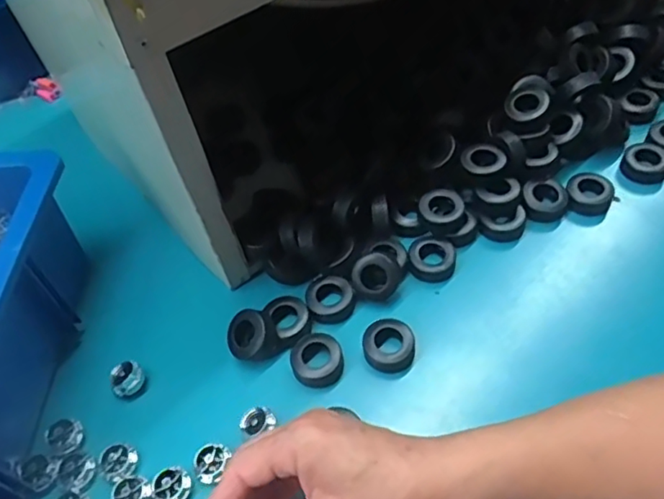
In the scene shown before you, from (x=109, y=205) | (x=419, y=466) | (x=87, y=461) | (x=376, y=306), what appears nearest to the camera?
(x=419, y=466)

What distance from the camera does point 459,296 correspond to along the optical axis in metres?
0.462

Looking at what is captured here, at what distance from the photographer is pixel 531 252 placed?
1.604ft

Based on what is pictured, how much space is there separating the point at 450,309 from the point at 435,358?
44 millimetres

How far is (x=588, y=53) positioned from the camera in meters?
0.573

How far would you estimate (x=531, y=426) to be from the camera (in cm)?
31.4

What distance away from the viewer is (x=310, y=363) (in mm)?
421

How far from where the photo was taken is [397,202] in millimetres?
504

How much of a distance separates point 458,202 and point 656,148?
8.02 inches

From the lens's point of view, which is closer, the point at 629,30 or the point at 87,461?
the point at 87,461

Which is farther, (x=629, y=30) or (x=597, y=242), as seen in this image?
(x=629, y=30)

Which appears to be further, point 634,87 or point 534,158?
point 634,87

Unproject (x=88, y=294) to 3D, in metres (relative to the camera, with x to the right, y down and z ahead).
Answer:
(-0.212, 0.039, 0.499)

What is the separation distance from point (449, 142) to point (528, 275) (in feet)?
0.440

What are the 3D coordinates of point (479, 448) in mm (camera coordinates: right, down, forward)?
(78, 106, 305)

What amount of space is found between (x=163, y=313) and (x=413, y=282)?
0.212m

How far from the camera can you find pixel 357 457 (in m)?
0.294

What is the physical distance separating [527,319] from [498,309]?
0.93 inches

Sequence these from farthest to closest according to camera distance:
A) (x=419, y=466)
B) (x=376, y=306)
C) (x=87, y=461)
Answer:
(x=376, y=306)
(x=87, y=461)
(x=419, y=466)

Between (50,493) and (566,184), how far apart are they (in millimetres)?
469

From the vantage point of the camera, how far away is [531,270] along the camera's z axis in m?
0.474

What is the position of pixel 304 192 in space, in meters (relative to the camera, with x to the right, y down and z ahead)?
(-0.023, -0.049, 0.492)

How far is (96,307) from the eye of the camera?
0.488m
